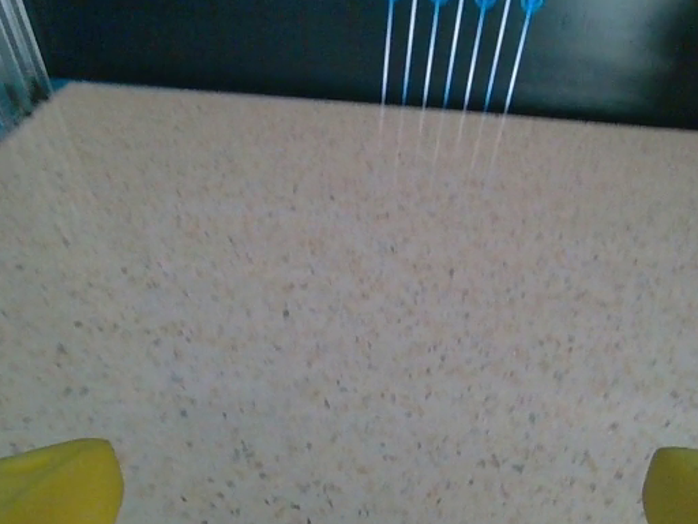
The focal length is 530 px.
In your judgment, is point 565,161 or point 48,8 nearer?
point 565,161

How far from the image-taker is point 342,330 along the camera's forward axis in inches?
10.33

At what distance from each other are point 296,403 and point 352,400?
2.4 cm

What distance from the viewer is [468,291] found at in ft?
0.940

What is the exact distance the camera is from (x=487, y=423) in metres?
0.224

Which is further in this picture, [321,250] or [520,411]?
[321,250]

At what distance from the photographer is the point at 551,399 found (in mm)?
235

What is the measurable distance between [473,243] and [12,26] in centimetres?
42.5

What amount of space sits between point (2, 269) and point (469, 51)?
37.4cm

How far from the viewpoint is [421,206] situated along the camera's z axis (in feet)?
1.130

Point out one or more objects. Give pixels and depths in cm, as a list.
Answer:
- table (346, 295): 28.1 cm

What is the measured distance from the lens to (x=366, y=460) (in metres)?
0.210

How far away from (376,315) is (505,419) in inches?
3.18

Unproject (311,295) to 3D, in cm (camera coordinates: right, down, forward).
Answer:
(-1.9, 1.8, 28.0)

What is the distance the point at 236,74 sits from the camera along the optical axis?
19.00 inches

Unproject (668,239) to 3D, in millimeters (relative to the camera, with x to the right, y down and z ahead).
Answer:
(205, -14, 329)

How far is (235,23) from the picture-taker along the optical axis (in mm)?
455

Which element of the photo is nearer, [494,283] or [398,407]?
[398,407]
